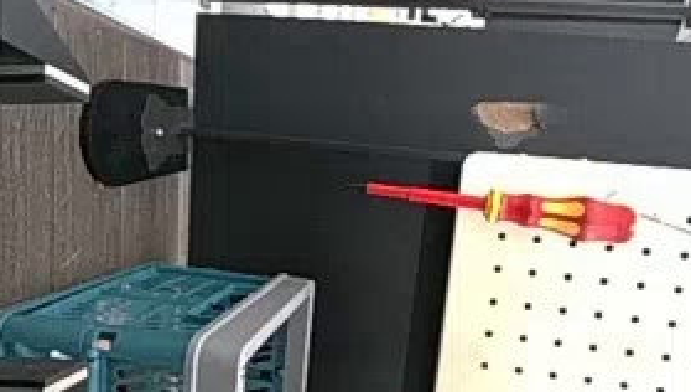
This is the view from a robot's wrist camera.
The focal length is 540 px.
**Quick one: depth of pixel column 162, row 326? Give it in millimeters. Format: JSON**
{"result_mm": 312}

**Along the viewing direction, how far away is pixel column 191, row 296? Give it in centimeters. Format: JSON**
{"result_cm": 37.5}

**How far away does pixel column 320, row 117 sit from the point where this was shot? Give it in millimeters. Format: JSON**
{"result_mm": 534}

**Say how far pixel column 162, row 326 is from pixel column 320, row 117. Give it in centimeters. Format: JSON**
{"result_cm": 28.3}

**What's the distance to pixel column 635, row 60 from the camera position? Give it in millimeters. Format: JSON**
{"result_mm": 492}

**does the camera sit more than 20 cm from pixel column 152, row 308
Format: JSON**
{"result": true}

